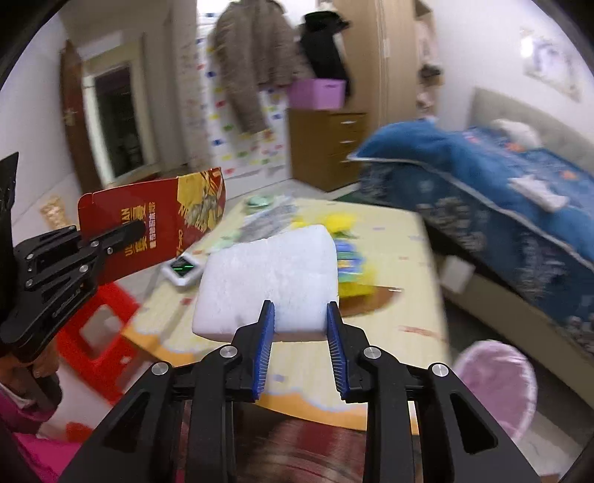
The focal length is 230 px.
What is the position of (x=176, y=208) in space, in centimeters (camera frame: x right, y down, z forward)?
(-11.6, -4.1, 18.9)

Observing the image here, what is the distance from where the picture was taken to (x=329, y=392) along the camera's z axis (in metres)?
0.218

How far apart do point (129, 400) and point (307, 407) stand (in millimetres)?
209

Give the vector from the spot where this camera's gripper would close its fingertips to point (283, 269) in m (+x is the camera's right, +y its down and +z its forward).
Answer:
(-0.011, -0.027, 0.010)

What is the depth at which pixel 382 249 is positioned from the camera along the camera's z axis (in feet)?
1.362

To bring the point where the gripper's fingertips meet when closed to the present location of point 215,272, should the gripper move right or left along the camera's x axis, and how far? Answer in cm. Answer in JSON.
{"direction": "left", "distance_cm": 6.4}

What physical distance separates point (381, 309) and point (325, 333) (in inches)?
8.84

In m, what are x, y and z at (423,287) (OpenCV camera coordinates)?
(0.204, 0.058, 0.339)

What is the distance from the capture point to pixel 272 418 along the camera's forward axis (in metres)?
0.205

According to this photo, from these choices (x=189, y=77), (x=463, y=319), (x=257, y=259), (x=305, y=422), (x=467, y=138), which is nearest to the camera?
(x=257, y=259)

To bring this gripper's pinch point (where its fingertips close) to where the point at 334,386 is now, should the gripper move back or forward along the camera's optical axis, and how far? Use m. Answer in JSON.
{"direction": "forward", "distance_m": 0.094}

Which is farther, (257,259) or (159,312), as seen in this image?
(159,312)

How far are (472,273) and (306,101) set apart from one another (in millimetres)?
1442

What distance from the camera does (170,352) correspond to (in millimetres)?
256

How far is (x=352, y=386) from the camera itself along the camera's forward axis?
6.4cm

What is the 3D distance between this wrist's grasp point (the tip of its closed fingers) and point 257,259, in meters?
0.049

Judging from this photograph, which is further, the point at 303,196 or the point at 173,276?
the point at 303,196

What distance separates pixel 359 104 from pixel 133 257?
1758 millimetres

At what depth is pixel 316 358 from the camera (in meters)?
0.254

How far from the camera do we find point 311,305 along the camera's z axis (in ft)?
0.390

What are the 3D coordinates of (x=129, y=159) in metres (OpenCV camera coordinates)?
(-2.845, -1.562, 2.798)

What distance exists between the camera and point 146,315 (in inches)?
11.92

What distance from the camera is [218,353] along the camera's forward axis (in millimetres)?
76

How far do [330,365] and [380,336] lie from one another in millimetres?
78

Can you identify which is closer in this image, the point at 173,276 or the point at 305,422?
the point at 305,422

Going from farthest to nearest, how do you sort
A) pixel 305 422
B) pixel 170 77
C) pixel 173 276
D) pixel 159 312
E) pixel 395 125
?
pixel 170 77 → pixel 395 125 → pixel 173 276 → pixel 159 312 → pixel 305 422

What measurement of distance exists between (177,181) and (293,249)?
129 mm
